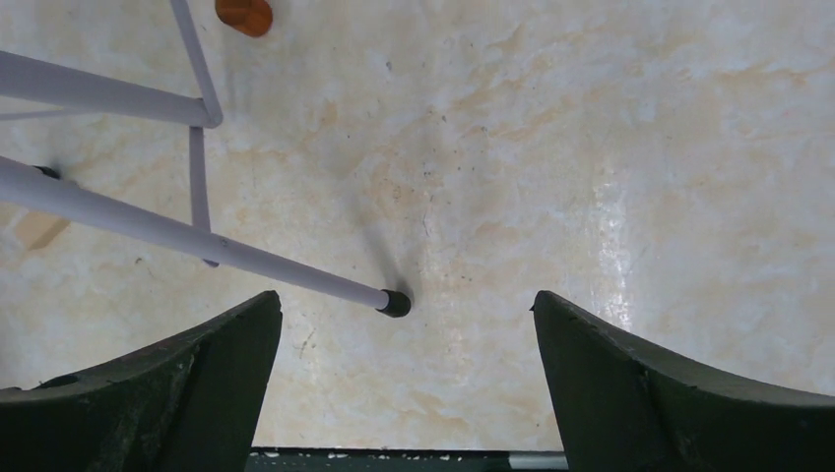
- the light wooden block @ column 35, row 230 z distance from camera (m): 0.386
